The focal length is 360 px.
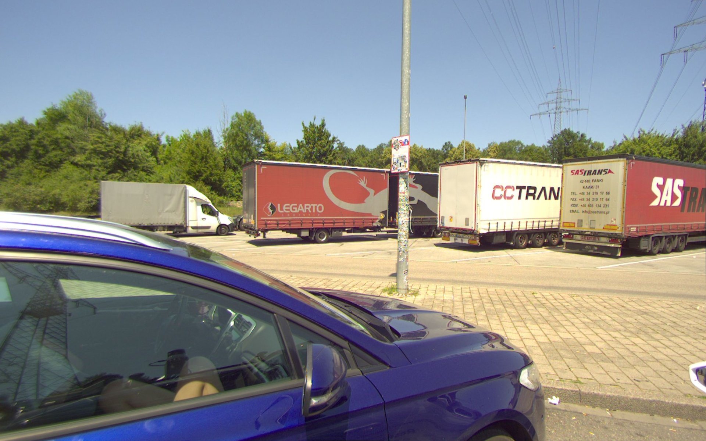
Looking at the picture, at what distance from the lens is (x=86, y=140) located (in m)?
37.2

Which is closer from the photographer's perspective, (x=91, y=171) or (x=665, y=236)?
(x=665, y=236)

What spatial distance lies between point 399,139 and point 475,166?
1040 cm

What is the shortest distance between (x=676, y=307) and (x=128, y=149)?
46.0 metres

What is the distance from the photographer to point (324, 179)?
19.1 metres

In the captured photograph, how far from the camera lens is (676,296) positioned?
7143 mm

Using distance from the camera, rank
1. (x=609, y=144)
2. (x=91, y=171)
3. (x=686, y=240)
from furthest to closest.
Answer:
(x=609, y=144) → (x=91, y=171) → (x=686, y=240)

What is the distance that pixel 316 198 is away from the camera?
62.1 feet

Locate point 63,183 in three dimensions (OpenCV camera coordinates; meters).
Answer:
(-27.51, -3.54, 34.06)

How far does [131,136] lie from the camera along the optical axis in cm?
4450

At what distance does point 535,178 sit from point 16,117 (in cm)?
5416

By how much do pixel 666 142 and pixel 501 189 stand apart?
3269cm

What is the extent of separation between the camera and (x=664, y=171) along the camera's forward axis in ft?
52.3

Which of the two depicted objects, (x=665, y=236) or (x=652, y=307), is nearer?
(x=652, y=307)

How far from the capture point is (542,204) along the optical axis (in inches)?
718

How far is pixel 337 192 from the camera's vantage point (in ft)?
64.0

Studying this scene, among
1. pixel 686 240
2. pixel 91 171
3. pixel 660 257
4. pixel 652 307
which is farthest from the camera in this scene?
pixel 91 171

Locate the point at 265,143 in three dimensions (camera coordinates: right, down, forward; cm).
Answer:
(-1043, -887, 4186)

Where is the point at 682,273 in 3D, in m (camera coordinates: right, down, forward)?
(9.38, 1.41, 10.39)

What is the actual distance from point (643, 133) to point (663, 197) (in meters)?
30.4

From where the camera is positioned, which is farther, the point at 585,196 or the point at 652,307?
the point at 585,196

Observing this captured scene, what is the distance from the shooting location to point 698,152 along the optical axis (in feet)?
117

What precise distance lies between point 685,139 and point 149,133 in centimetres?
5982
